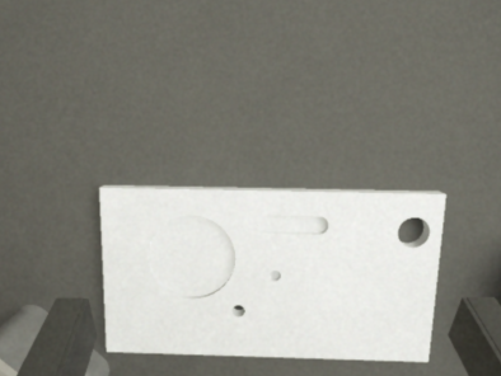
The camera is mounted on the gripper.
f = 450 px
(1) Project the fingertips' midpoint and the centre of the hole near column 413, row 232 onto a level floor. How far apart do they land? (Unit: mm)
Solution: 74
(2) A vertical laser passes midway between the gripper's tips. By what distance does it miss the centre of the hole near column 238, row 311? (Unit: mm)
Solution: 54
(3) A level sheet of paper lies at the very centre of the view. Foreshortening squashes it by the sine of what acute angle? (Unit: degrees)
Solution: 80
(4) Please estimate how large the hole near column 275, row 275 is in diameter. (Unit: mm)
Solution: 6
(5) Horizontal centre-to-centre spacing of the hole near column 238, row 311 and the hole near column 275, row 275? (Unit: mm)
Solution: 26
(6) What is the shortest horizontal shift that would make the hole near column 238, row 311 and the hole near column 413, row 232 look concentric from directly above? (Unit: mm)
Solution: 93
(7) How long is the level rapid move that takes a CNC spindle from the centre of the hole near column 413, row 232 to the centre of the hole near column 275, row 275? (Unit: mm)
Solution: 69
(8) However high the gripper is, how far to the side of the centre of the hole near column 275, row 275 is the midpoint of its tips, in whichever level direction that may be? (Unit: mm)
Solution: 35
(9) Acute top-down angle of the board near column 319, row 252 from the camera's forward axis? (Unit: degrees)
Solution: 86
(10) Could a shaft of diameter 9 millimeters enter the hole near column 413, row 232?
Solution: Yep.
